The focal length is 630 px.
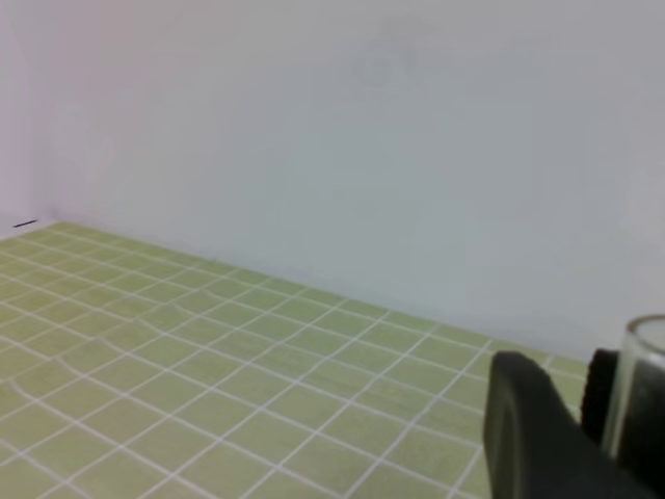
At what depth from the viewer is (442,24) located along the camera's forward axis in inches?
18.08

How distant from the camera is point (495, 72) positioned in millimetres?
450

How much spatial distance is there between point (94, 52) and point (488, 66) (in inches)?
17.38

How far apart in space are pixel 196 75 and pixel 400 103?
22.1 centimetres

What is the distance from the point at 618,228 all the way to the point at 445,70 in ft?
0.548

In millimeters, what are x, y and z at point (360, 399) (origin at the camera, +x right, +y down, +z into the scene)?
(27, 90, 434)

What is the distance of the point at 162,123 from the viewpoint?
0.664 m

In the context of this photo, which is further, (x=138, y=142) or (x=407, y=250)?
(x=138, y=142)

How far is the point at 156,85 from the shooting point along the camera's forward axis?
2.130ft

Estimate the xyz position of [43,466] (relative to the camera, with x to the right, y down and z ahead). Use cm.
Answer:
(-16.4, 11.7, 37.7)

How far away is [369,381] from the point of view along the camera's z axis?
0.455 m

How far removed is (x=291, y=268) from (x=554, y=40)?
31.6 cm

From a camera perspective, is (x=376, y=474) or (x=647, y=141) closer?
(x=376, y=474)

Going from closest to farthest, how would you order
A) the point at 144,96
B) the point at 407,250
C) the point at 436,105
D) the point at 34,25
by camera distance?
1. the point at 436,105
2. the point at 407,250
3. the point at 144,96
4. the point at 34,25

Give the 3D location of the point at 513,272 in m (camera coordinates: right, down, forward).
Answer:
(0.151, 0.004, 0.496)

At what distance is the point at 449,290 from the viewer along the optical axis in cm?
53.4

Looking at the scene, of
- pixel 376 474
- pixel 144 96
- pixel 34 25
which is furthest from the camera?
pixel 34 25

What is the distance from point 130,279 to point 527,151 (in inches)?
15.81

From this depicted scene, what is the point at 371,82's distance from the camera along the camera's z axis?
0.508 meters

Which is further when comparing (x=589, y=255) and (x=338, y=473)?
(x=589, y=255)

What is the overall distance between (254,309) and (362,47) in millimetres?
241

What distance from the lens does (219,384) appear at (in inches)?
17.96

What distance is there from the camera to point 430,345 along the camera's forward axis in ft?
1.653
